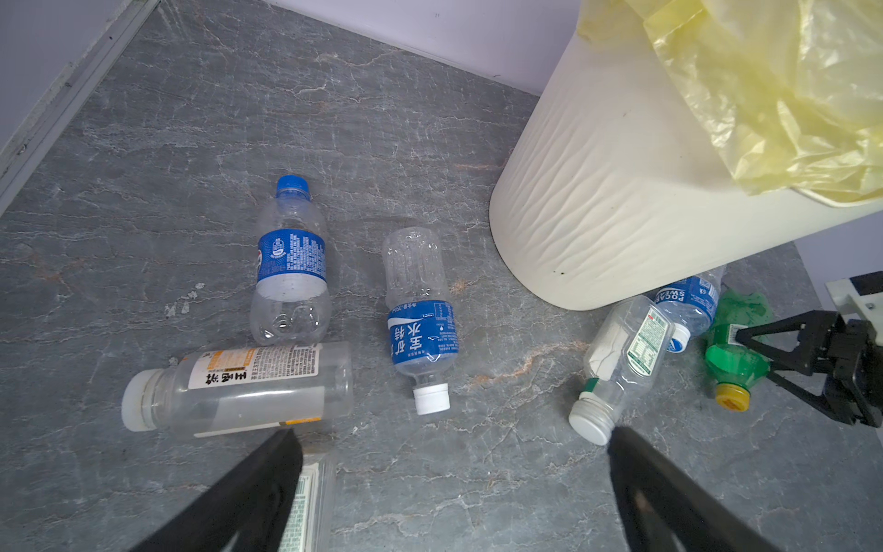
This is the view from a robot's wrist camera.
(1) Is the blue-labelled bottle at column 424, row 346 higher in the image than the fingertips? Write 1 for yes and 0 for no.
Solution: 1
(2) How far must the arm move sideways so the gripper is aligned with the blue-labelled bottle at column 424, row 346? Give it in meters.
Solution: left: 0.017
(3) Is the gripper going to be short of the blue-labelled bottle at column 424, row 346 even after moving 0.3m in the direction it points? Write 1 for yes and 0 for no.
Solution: 0
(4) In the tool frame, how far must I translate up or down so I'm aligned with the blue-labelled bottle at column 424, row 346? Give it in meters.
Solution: down: 0.084
